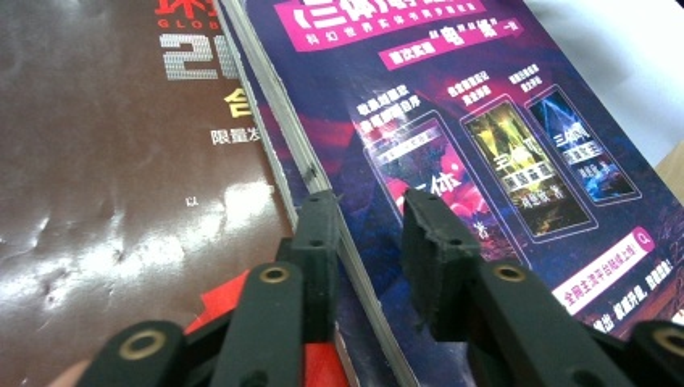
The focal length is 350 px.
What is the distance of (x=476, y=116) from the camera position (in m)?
0.16

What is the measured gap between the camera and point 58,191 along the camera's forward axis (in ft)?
0.34

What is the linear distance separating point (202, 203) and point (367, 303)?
0.06 metres

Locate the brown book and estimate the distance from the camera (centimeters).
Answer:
(104, 162), 11.0 centimeters

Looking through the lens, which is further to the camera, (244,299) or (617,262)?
(617,262)

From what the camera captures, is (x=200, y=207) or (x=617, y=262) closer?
(x=200, y=207)

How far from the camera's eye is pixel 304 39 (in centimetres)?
14.1

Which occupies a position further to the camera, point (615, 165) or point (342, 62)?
point (615, 165)

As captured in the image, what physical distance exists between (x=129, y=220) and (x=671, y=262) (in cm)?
21.2

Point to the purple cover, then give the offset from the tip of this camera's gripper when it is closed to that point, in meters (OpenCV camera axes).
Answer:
[484,121], offset (0.055, -0.040, 0.042)

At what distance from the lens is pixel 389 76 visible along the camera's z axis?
0.15m

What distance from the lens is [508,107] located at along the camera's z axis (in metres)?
0.17

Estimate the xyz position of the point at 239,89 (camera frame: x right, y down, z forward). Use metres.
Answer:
(-0.039, -0.040, 0.135)

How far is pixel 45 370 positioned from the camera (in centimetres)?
8.5

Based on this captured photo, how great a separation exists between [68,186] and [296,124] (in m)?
0.07

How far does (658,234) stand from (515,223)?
0.08 m

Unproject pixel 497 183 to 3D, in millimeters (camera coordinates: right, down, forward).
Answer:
(62, -4, 138)

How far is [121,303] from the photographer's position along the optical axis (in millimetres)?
96

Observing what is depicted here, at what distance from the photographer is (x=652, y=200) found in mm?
165
